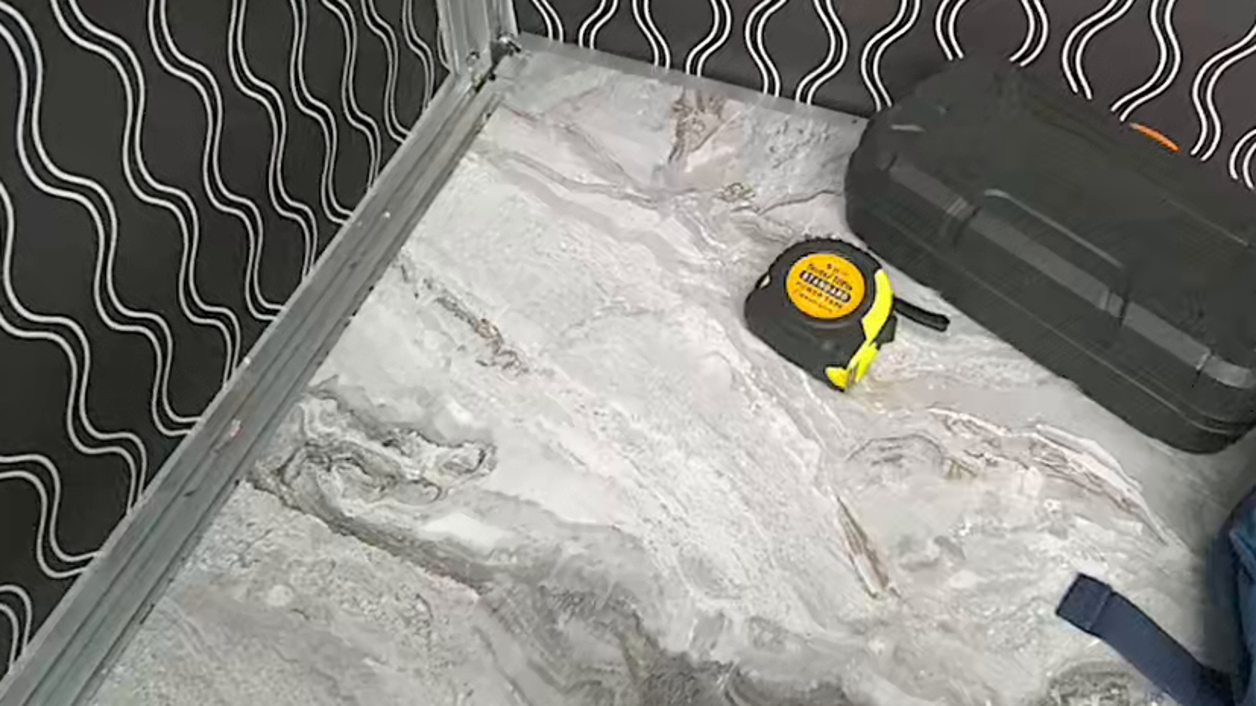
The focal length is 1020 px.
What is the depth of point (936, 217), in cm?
56.5
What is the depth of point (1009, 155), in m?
0.577
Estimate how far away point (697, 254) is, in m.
0.616
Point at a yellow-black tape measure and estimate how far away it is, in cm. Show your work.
Location: (820, 308)
Opposite edges: (798, 366), (882, 268)
Size in pixels = √((882 - 798)² + (366 - 268)²) = 129 px
Physical size ≈ 7.1 cm
Depth = focal length × physical size / size in pixels = 1020 × 7.1 / 129 = 56.1 cm
